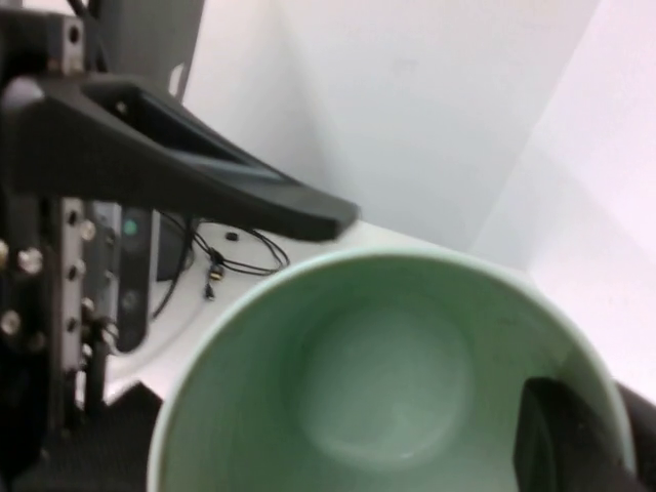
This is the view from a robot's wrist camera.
[request] Say the depth of point (552, 219). I need it in inches. Round it. Write numbers in words.
[reply] thirty-three inches
[request] Hey, which is nearer the camera, point (379, 110) or the cup at (379, 378)?
[reply] the cup at (379, 378)
[request] Find the real distance, not the image one, between point (379, 110) and the cup at (379, 378). I need it in inches. Round it. Write numbers in words.
[reply] thirty-one inches
